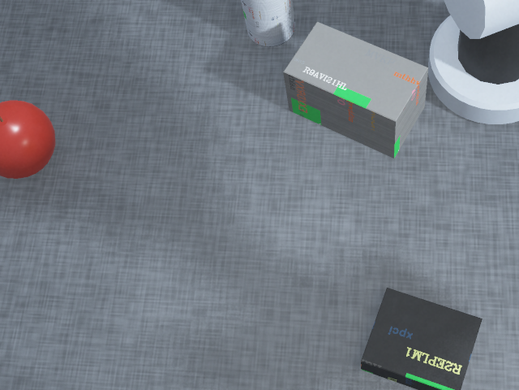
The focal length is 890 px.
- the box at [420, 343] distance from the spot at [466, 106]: 24.8 cm.
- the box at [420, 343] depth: 77.8 cm.
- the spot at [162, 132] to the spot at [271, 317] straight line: 23.6 cm.
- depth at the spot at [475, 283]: 82.7 cm.
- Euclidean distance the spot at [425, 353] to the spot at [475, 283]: 9.5 cm.
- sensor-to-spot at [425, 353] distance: 77.4 cm.
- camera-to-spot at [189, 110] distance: 94.7 cm.
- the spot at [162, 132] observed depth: 93.8 cm.
